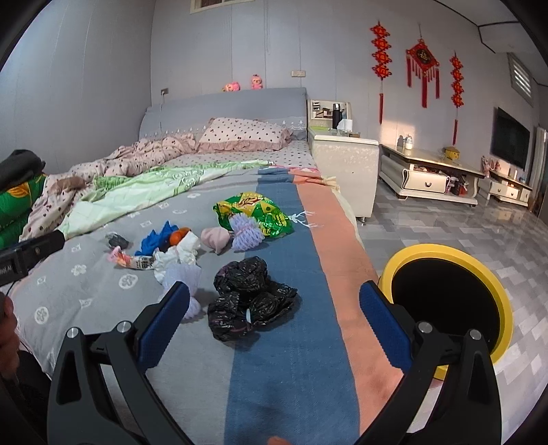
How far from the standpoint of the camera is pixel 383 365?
171mm

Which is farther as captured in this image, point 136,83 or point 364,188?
point 136,83

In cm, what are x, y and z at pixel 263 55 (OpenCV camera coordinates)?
(-13.1, -190.3, 184.0)

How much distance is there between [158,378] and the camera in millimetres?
161

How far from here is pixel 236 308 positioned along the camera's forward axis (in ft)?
0.75

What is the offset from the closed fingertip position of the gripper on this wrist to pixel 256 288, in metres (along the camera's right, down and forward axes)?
(-0.026, 0.049, 0.137)

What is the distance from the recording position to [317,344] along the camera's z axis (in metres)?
0.21

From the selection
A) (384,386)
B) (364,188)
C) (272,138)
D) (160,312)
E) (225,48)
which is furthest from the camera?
(225,48)

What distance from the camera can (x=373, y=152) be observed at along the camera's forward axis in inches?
48.37

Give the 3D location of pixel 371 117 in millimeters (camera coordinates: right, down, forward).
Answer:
(1128, -1231, 2070)

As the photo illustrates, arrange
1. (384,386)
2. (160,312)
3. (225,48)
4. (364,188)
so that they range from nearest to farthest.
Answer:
1. (160,312)
2. (384,386)
3. (364,188)
4. (225,48)

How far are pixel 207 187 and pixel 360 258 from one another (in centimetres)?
60.1

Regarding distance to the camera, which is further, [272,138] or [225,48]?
[225,48]

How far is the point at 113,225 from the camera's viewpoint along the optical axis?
52.1 centimetres

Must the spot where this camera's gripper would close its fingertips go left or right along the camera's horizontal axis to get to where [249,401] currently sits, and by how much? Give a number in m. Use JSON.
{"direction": "left", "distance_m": 0.026}

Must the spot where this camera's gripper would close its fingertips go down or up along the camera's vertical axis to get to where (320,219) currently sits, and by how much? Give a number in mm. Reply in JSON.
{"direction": "up", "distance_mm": 43}

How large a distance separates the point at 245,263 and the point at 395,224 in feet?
4.93

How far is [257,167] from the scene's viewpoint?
2.967ft

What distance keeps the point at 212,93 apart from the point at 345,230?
2.46 metres

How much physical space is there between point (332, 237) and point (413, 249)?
0.17 metres

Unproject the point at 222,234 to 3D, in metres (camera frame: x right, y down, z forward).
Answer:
(-0.102, 0.025, 0.399)

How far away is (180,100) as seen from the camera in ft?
6.68

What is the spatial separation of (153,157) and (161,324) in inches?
69.34

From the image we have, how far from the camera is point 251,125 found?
172.9 cm

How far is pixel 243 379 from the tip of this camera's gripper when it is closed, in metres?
0.14
